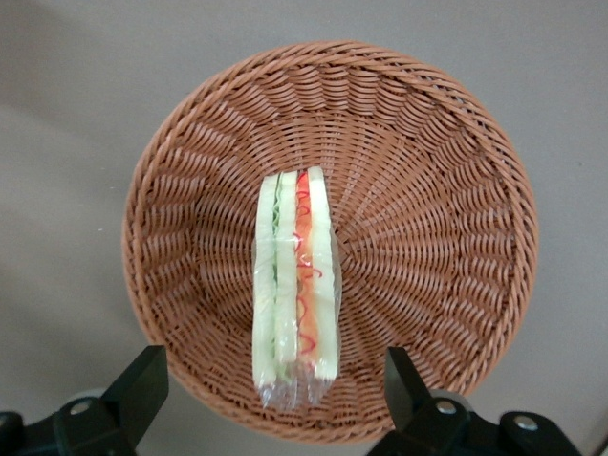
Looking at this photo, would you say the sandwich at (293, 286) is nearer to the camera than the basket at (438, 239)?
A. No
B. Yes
B.
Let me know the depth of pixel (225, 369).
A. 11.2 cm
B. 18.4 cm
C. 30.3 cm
C.
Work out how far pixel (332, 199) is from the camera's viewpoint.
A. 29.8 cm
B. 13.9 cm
A.
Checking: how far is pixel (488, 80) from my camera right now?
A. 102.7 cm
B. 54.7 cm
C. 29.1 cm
C.
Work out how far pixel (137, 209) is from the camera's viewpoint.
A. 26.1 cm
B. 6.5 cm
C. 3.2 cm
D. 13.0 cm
A.
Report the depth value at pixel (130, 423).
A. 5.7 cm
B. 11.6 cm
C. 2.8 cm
B.
